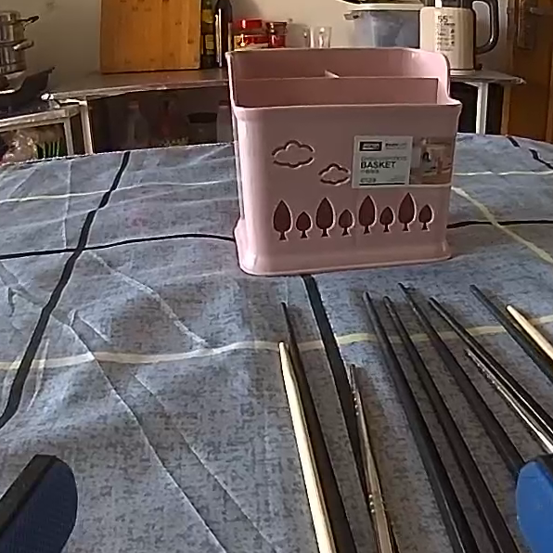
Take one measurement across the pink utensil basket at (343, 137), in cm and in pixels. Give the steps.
Real span ≈ 14.1 cm
Edges: (237, 163), (452, 157)
Apparent span = √((452 - 237)² + (163 - 157)²) = 215 px
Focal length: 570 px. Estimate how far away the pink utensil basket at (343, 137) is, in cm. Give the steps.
Depth = focal length · real span / apparent span = 570 · 14.1 / 215 = 37.4 cm
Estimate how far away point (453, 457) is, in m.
0.222
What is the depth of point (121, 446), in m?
0.227
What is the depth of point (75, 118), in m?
1.255
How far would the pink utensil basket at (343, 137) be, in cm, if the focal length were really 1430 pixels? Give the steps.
Depth = focal length · real span / apparent span = 1430 · 14.1 / 215 = 93.8 cm
